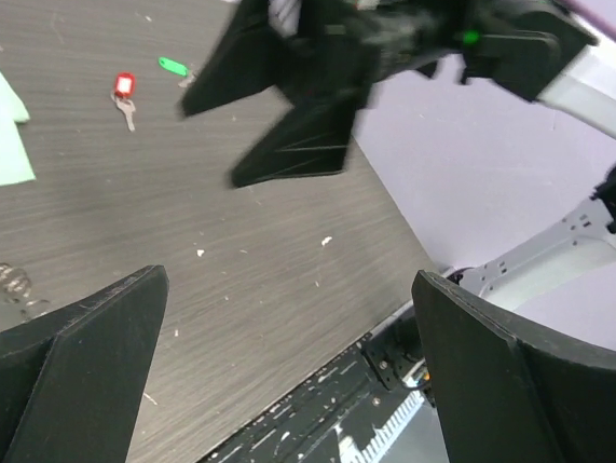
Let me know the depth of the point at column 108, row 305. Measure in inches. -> About 4.0 inches from the camera.
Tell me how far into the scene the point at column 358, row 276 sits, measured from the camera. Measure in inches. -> Roughly 27.0 inches.
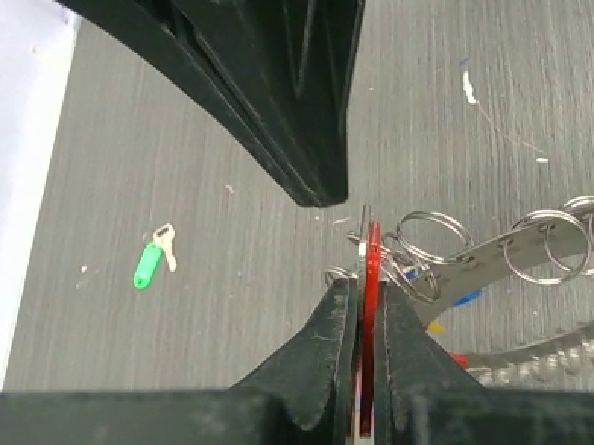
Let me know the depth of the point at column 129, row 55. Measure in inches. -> About 29.8 inches from the camera.
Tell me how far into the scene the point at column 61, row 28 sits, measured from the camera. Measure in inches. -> Roughly 33.8 inches.
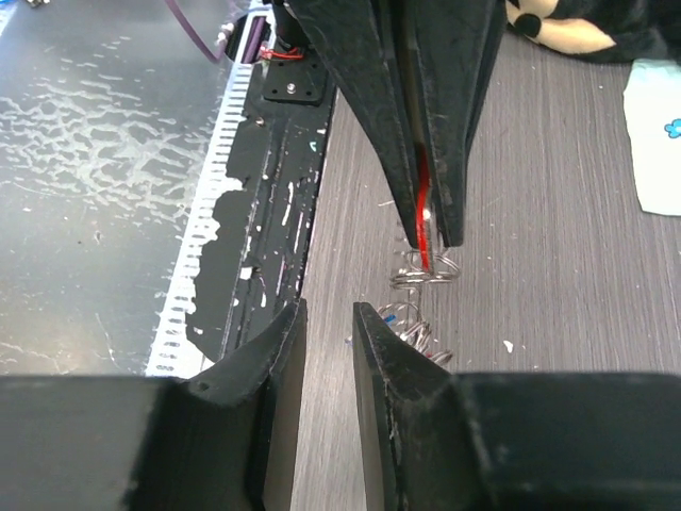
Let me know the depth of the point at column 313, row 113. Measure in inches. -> About 18.5 inches from the camera.
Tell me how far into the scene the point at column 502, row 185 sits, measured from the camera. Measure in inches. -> Roughly 16.5 inches.
